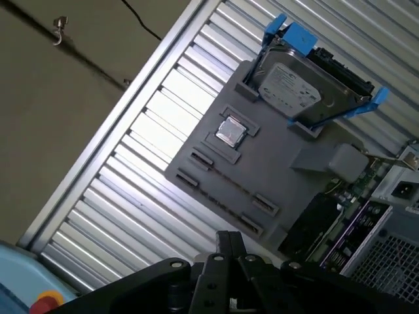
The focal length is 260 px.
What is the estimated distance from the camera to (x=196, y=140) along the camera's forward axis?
1.205 feet

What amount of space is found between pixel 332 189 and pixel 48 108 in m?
1.248

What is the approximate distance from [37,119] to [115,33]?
0.530 m

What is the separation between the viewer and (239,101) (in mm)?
368

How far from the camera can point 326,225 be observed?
298 millimetres

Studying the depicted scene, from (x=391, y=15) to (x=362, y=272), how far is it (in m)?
0.360

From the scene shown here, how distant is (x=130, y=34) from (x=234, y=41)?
3.109 ft

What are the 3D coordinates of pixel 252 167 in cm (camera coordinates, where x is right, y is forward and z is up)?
(6.1, 36.9, -1.1)

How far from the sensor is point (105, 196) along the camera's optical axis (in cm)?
37.7

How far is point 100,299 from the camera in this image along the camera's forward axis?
8.1 centimetres

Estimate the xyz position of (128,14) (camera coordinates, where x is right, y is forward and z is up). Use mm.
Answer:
(-364, 1149, 651)

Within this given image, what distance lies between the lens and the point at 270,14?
0.375m

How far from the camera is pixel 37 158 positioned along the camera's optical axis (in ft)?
3.840

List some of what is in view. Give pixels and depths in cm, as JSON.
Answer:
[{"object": "holder", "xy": [288, 189], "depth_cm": 37.0}, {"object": "small square chip", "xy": [230, 132], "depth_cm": 35.8}]

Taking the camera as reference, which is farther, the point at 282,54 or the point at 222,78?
the point at 222,78

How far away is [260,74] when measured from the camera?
0.299m

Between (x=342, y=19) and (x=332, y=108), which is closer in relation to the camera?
(x=332, y=108)
